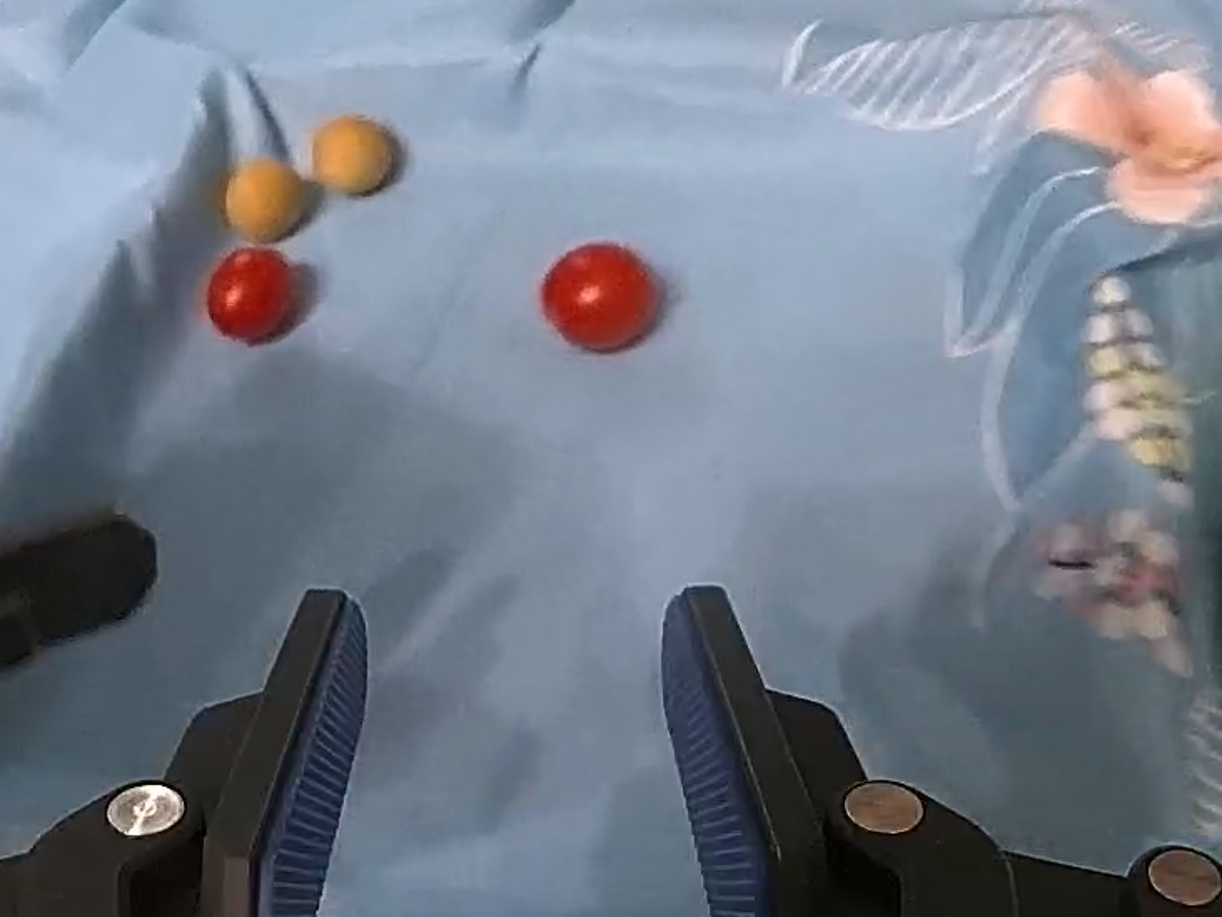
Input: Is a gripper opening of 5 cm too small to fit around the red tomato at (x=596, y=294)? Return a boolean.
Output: False
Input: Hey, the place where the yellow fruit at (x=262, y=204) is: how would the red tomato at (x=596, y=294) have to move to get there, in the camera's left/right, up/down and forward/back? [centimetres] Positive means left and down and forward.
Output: 10.3, -3.3, 5.5
